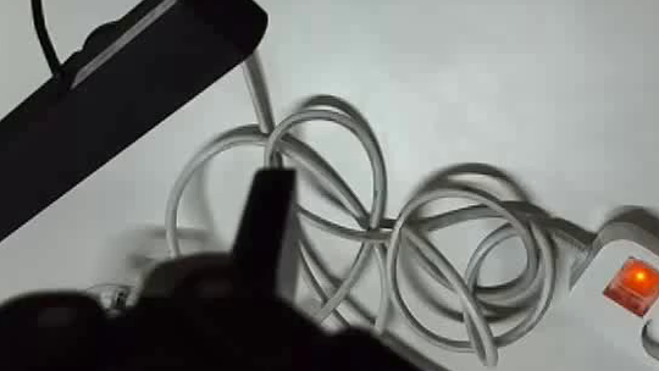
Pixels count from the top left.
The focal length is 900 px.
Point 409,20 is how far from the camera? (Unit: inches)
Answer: 25.4 inches.
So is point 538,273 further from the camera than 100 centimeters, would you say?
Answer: Nope.
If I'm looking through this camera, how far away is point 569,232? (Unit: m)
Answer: 0.655 meters.
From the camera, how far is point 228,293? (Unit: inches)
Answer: 4.6 inches.
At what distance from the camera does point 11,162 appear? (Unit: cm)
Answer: 35.6 centimeters.
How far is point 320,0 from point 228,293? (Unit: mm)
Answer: 562 millimeters.
